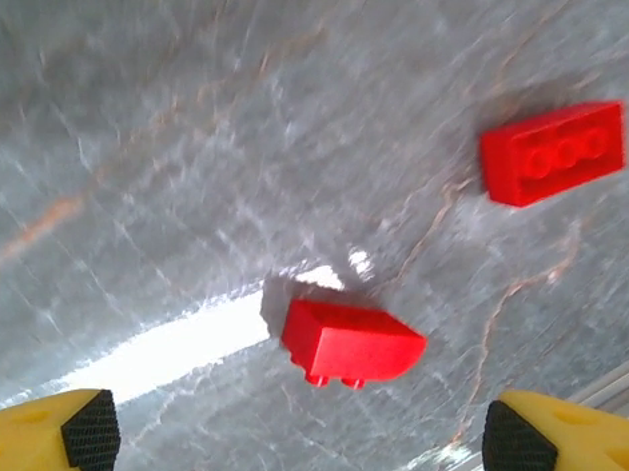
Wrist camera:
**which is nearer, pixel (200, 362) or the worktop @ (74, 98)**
Of pixel (200, 362) and the worktop @ (74, 98), the shallower in depth is the worktop @ (74, 98).

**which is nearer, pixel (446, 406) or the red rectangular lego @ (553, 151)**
Of pixel (446, 406) and the red rectangular lego @ (553, 151), the shallower in depth is the red rectangular lego @ (553, 151).

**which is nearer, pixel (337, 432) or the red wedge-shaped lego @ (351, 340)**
Of pixel (337, 432) and the red wedge-shaped lego @ (351, 340), the shallower in depth is the red wedge-shaped lego @ (351, 340).

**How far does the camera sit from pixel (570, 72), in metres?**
In this image, the depth of pixel (570, 72) is roughly 0.248 metres.

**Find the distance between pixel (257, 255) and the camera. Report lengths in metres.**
The range from the camera to pixel (257, 255) is 0.207 metres.

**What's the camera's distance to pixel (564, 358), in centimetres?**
Pixel (564, 358) appears at a camera distance of 28.8 centimetres.

